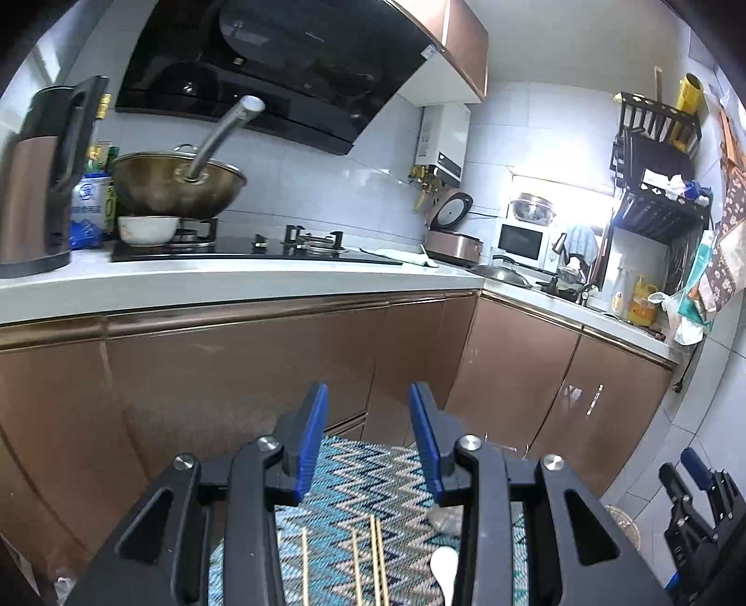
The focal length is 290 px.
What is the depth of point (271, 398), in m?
0.49
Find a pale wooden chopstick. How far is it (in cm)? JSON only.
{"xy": [374, 547], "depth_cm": 31.9}
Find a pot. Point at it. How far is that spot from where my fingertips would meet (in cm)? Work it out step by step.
Where the fingertips would meet: pixel (368, 388), depth: about 13.1 cm
Pot: pixel (449, 247), depth: about 146.4 cm
Ahead = object depth - fingertip depth = 146.4 - 13.1 = 133.3 cm
Right of the fingertips: about 42.8 cm
Down from the fingertips: about -39.1 cm
Total distance = sqrt(ahead^2 + right^2 + down^2) = sqrt(133.3^2 + 42.8^2 + (-39.1)^2) = 145.4 cm
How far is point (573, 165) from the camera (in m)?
1.17
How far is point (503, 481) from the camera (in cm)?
6.2
